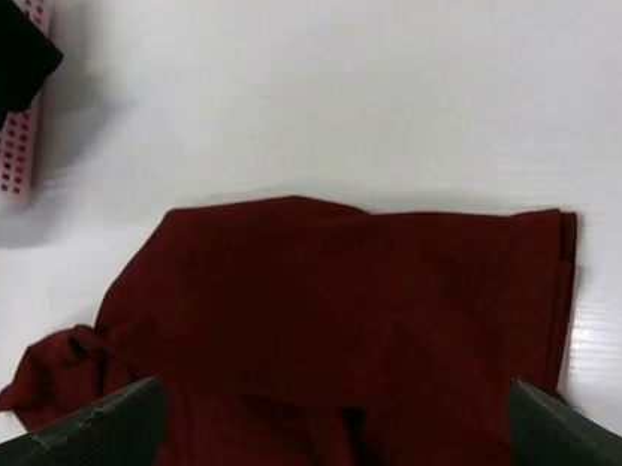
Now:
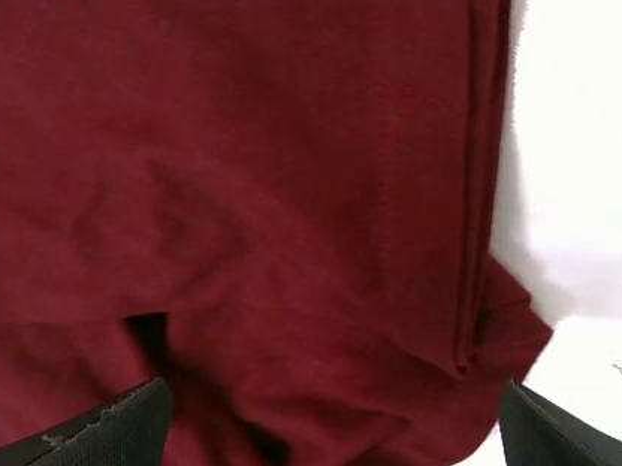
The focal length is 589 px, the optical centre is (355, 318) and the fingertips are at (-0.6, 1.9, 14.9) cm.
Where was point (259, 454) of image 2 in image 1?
out of view
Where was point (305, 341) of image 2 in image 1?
[442, 438]
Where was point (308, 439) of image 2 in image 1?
out of view
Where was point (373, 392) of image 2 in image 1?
out of view
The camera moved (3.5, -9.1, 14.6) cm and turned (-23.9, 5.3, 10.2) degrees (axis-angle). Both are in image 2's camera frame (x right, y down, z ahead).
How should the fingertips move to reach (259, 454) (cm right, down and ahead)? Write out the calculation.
Match in image 1: out of view, so can't triangulate
Depth by eye ≈ 21.4 cm
Right of the camera = (x - centre x) · depth / focal length = (259 - 355) · 21.4 / 589 = -3.5 cm
Down from the camera = (y - centre y) · depth / focal length = (454 - 318) · 21.4 / 589 = 4.9 cm
Offset = (right, down, depth) - fingertips = (-3.5, 4.9, 21.4) - (-0.6, 1.9, 14.9) = (-2.9, 3.0, 6.5) cm
Is that point where the fingertips would close? no
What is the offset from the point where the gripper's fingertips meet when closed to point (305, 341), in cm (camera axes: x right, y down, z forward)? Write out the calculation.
Match in image 1: (442, 438)
Lens distortion: small
With the camera's turn undone = (442, 438) rotated by (23.9, -5.3, -10.2) degrees = (385, 177)
Parallax in y = 177 - 341 = -164 px
Pixels from centre = 177 - 318 = -141 px
Depth = (focal length · move down - pixels from centre · move ahead) / parallax = (589 · (-9.1) - (-141) · 14.6) / (-164) = (-5359.9 - (-2058.6)) / (-164) = -3301.3 / (-164) = 20.1 cm
Right of the camera = (x - centre x) · depth / focal length = (305 - 355) · 20.1 / 589 = -1.7 cm
Down from the camera = (y - centre y) · depth / focal length = (341 - 318) · 20.1 / 589 = 0.8 cm
Offset = (right, down, depth) - fingertips = (-1.7, 0.8, 20.1) - (-0.6, 1.9, 14.9) = (-1.1, -1.1, 5.2) cm
Is that point where the fingertips would close? no
